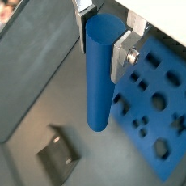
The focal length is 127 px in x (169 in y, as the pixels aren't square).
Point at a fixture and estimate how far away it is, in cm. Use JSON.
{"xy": [57, 154], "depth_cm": 45.3}
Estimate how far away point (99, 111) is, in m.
0.192
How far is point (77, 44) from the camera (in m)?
0.546
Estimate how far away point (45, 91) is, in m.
0.537
